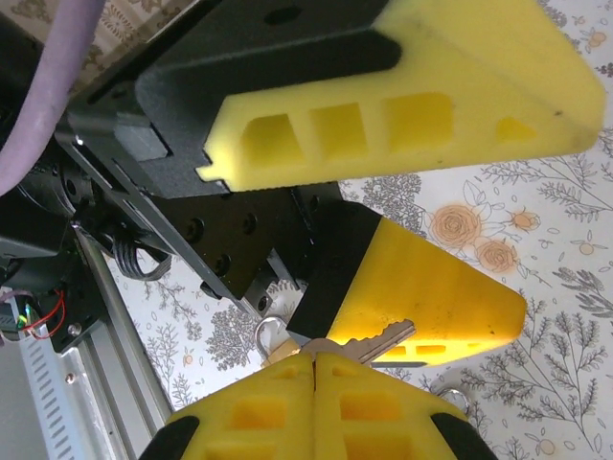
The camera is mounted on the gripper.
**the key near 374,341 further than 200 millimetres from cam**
No

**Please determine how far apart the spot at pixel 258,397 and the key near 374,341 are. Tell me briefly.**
Around 53 millimetres, point to point.

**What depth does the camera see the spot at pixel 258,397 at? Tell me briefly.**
It's 71 millimetres away.

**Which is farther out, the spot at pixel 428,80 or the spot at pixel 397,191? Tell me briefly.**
My answer is the spot at pixel 397,191.

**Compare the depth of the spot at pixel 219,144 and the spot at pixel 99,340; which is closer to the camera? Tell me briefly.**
That would be the spot at pixel 219,144.

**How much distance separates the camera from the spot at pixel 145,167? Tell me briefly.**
It's 66 millimetres away.

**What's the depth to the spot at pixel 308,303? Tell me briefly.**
The camera is 138 millimetres from the spot at pixel 308,303.

